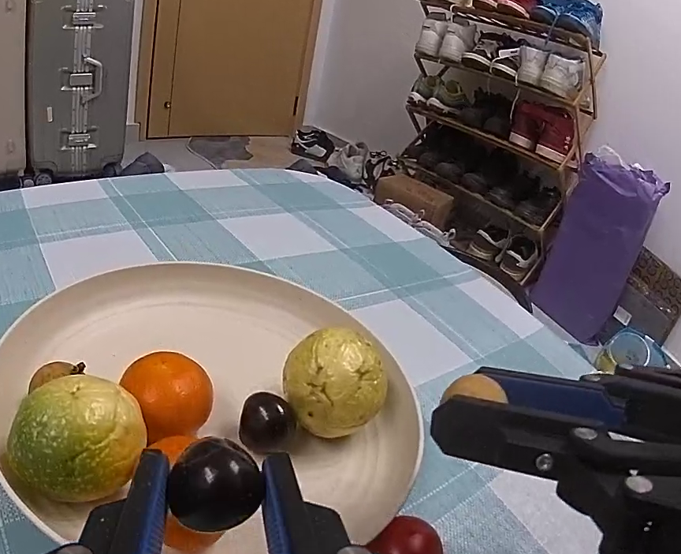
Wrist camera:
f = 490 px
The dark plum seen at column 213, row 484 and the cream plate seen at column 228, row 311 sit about 18 centimetres from each other.
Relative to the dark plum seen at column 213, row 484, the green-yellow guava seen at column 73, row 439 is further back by 3 centimetres.
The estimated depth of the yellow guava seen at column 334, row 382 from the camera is 20 centimetres.
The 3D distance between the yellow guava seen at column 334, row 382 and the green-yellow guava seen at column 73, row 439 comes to 11 centimetres.
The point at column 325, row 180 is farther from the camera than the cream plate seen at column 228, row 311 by 30 centimetres.
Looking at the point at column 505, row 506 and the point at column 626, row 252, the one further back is the point at column 626, row 252.
